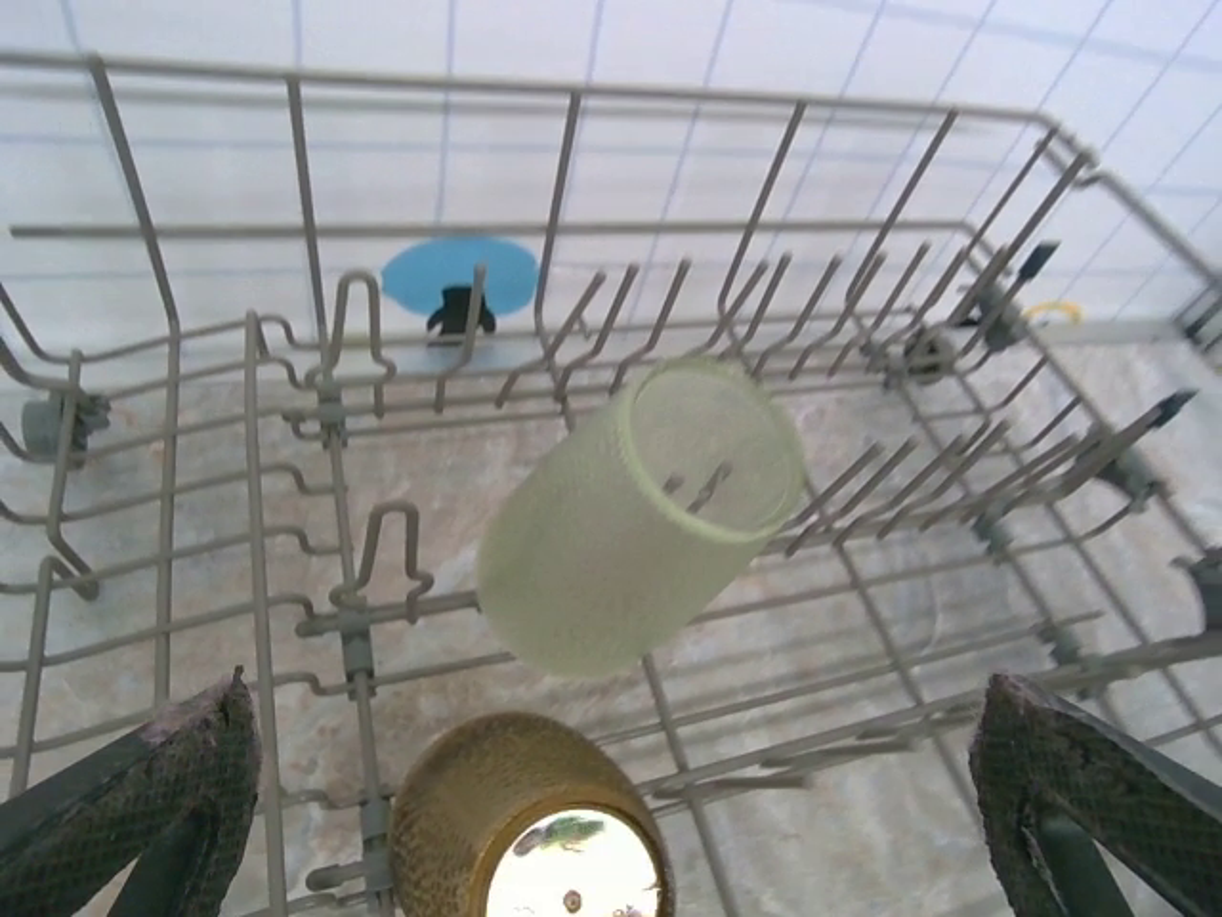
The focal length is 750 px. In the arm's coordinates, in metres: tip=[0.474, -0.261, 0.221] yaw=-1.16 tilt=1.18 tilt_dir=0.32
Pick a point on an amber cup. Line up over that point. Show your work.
Amber cup: pixel (526, 831)
Spot straight below the gripper: (527, 868)
Gap right in the image ≈ -0.001 m
Gap up in the image ≈ 0.007 m
Image right, in the arm's axes = (cos(yaw), sin(yaw)) = (cos(-1.16), sin(-1.16)) = (0.399, -0.917)
Image up, in the arm's axes = (-sin(yaw), cos(yaw)) = (0.917, 0.399)
Move = gap right * image right + gap up * image up = -0.001 * (0.399, -0.917) + 0.007 * (0.917, 0.399) = (0.006, 0.004) m
Goal = tip + move = (0.474, -0.261) + (0.006, 0.004) = (0.480, -0.257) m
Distance to move = sqrt(0.006^2 + 0.004^2) = 0.007 m
Lined up before the move (within 0.02 m)? 0.007 < 0.02, so yes
